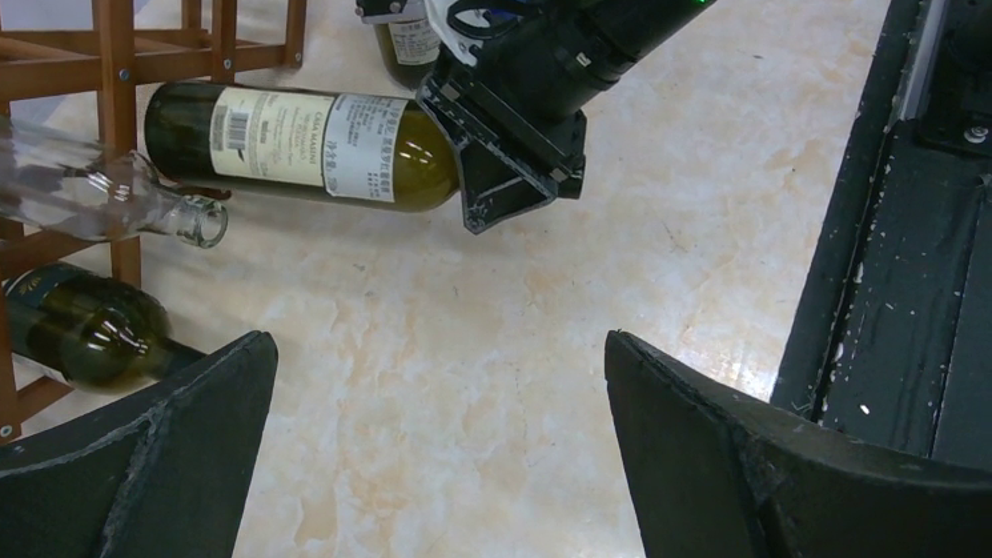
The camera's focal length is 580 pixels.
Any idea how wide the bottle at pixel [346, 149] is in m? 0.068 m
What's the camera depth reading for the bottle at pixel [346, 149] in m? 0.355 m
